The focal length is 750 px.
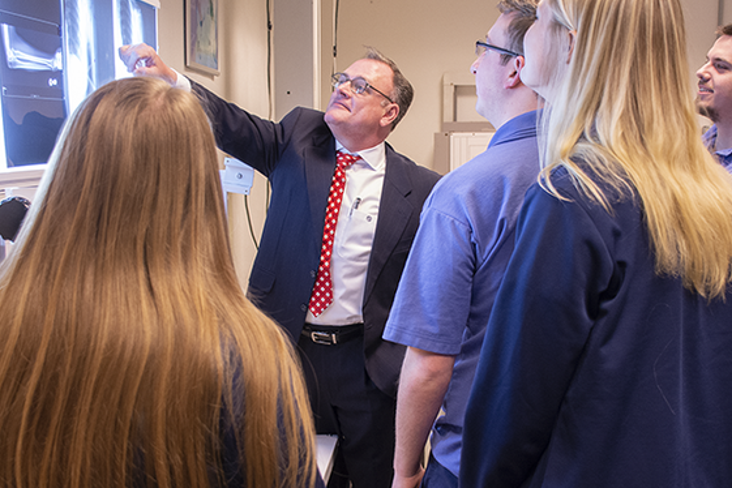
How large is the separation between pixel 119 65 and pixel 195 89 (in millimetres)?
197

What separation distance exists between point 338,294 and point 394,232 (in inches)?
8.8

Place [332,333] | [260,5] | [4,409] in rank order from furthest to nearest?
1. [260,5]
2. [332,333]
3. [4,409]

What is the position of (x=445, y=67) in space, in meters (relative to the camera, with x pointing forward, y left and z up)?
(4.71, -0.50, 1.10)

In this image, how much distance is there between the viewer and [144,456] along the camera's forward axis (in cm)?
74

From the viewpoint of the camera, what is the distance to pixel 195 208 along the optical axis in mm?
808

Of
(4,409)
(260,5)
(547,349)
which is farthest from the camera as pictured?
(260,5)

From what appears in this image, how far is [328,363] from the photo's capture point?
2.01 metres

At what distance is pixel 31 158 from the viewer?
159cm

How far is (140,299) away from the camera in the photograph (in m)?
0.74

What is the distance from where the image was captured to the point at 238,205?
3.78 m

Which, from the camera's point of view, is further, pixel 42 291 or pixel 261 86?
pixel 261 86

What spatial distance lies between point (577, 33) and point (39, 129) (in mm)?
1141

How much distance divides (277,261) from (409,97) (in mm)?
683

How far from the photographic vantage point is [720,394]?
0.93 meters

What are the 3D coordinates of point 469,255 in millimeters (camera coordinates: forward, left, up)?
(1294, -178, -20)

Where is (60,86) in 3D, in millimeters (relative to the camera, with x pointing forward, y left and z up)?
(1648, 664, 341)

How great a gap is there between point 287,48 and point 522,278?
113 inches

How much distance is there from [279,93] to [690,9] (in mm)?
2667

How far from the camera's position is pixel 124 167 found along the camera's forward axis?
77 cm

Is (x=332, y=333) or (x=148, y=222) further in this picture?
(x=332, y=333)

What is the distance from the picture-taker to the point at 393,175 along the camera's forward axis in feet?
6.88

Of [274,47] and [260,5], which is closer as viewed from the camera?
[274,47]
